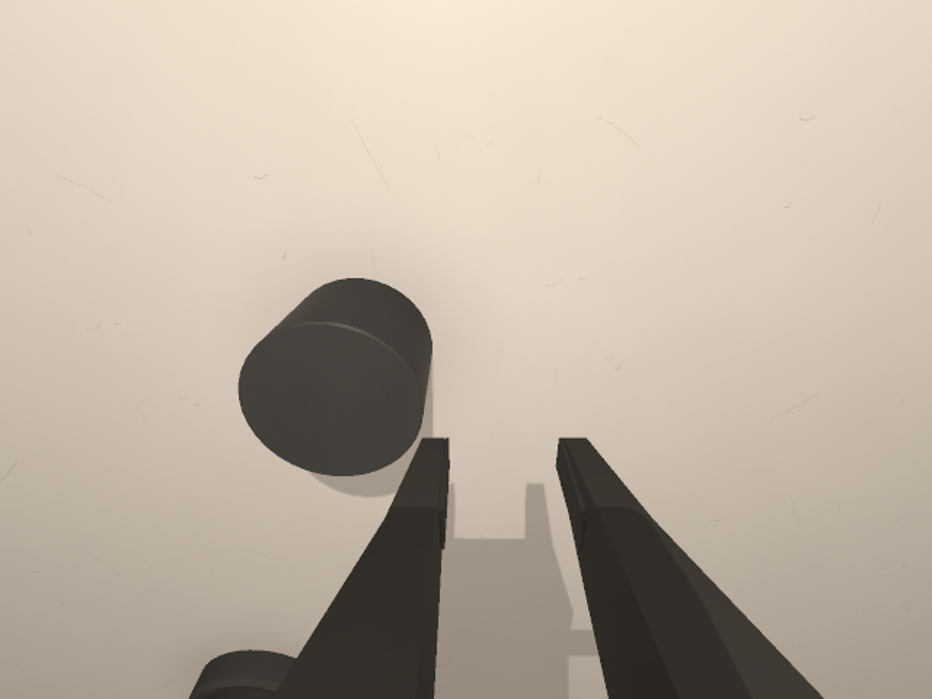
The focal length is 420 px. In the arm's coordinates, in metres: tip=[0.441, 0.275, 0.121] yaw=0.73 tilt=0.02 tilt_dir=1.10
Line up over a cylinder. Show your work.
Cylinder: pixel (341, 379)
Going straight down, the gripper lands at: (489, 349)
Offset right in the image ~ -0.052 m
Offset up in the image ~ 0.014 m (measured in the arm's xy plane; from this camera angle, the point appears below the landing spot)
Image right, in the arm's axes = (cos(yaw), sin(yaw)) = (cos(0.73), sin(0.73)) = (0.745, 0.667)
Image up, in the arm's axes = (-sin(yaw), cos(yaw)) = (-0.667, 0.745)
Move = offset right * image right + offset up * image up = -0.052 * (0.745, 0.667) + 0.014 * (-0.667, 0.745) = (-0.048, -0.024) m
Goal = tip + move = (0.441, 0.275) + (-0.048, -0.024) = (0.393, 0.251) m
Distance to move = sqrt((-0.048)**2 + (-0.024)**2) = 0.054 m
Already lined up (within 0.02 m)? 0.054 >= 0.02, so no
